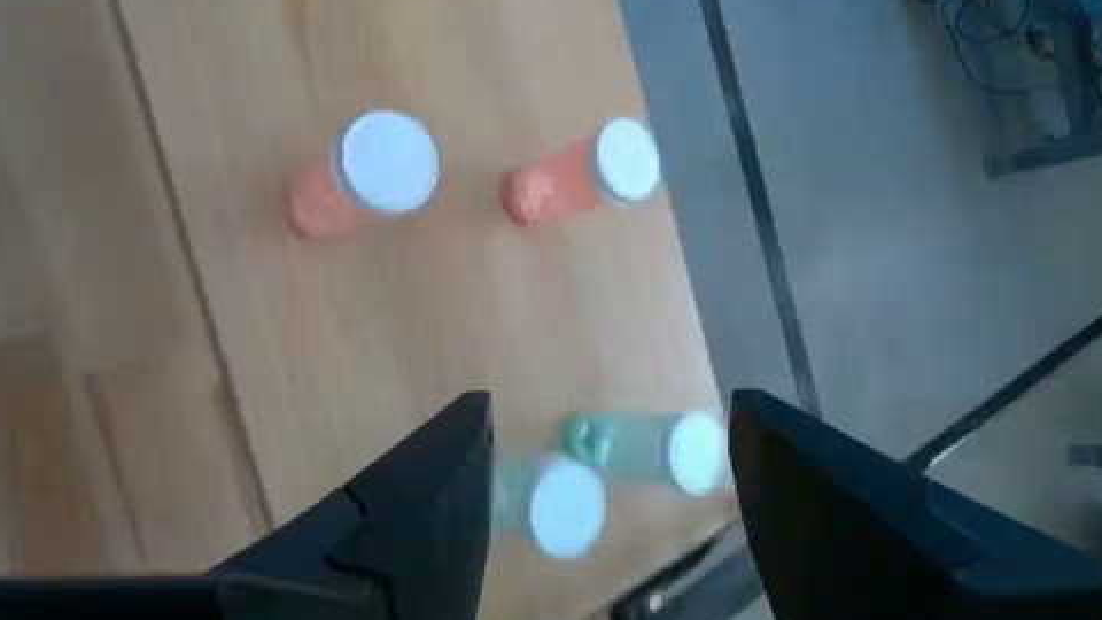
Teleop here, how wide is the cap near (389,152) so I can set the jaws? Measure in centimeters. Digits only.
3
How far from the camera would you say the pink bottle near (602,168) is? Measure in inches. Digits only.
9
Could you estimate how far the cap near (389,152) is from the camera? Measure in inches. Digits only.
8
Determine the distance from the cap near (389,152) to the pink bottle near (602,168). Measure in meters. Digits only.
0.07
